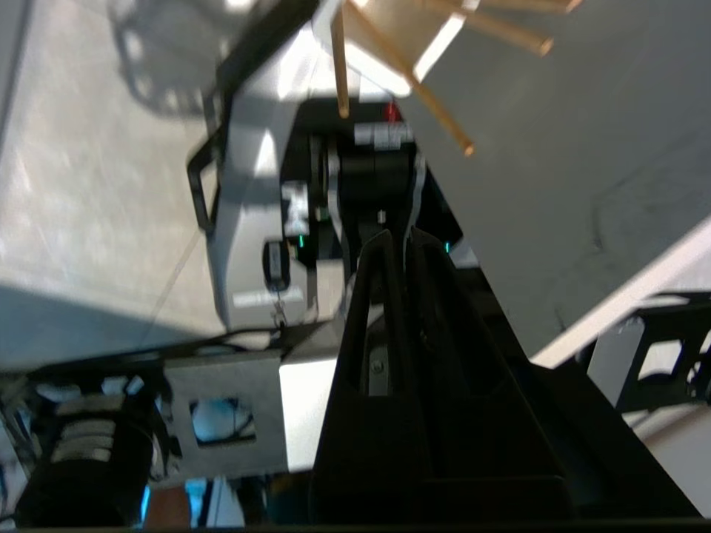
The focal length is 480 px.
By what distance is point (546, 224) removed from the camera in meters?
0.208

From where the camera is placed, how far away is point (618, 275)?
0.576 ft

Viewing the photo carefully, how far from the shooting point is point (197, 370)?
1.345 ft

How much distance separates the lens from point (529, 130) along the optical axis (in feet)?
0.751

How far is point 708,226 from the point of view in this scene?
0.153 meters

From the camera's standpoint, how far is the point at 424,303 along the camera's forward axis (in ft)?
0.333

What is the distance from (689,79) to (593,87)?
0.127ft

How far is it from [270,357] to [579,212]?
29.3 centimetres

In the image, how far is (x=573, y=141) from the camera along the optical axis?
20.6 centimetres

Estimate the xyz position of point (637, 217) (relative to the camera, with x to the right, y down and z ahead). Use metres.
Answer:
(0.103, -0.018, 0.174)

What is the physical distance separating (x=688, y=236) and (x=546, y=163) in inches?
2.89

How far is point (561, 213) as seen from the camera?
0.666 ft

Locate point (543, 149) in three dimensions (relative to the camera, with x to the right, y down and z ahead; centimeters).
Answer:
(8.6, -5.4, 22.0)

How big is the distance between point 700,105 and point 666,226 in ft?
0.144

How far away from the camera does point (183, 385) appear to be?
1.362ft

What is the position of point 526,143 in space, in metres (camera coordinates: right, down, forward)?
(0.081, -0.059, 0.229)

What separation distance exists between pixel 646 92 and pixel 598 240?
0.195ft
